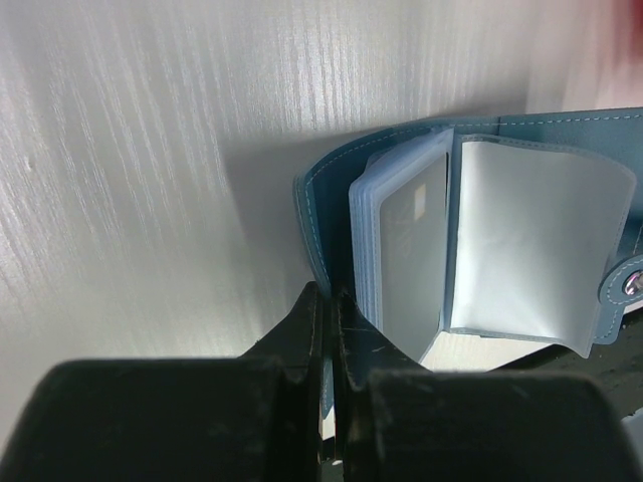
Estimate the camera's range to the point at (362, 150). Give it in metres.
0.136m

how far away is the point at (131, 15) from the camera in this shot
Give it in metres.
0.101m

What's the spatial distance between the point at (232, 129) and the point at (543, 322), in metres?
0.145m

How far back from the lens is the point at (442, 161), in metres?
0.138m

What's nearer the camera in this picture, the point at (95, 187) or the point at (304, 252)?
The point at (95, 187)

